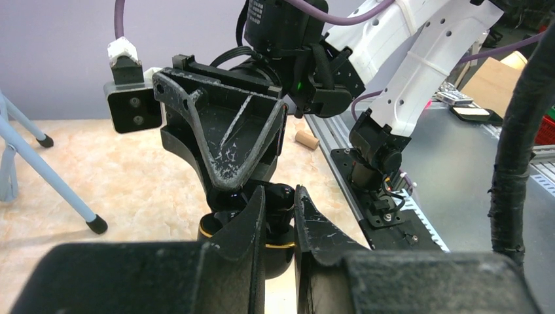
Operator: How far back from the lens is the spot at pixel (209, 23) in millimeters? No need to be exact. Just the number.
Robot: 571
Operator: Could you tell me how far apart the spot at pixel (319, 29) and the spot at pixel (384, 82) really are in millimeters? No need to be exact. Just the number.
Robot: 588
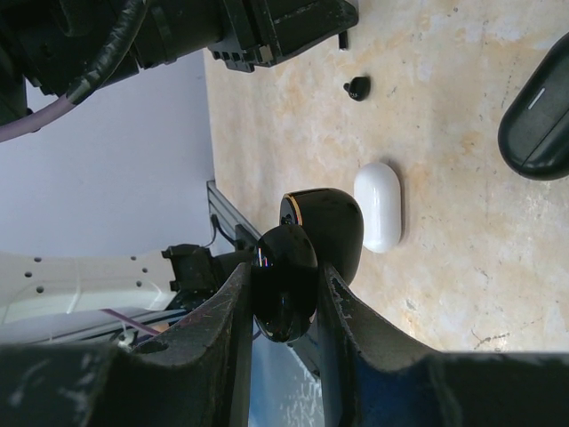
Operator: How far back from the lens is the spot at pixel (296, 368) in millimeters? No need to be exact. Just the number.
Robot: 528
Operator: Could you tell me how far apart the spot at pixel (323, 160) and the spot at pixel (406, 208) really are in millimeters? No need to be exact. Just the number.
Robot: 120
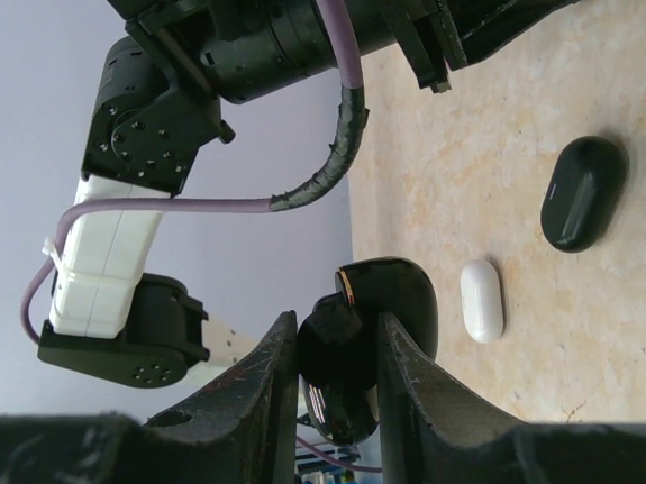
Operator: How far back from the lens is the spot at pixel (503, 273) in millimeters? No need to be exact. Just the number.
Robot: 371
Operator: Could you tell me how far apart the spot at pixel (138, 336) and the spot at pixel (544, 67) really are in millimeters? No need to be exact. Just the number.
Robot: 379
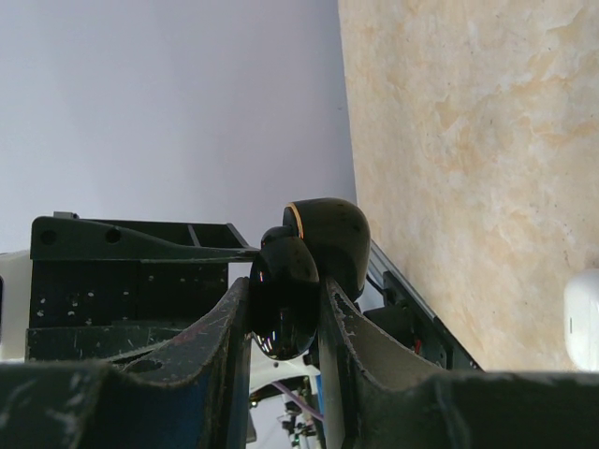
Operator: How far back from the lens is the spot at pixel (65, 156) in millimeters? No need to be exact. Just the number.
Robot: 684
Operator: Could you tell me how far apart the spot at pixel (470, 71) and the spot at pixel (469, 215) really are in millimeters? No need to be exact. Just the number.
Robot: 125
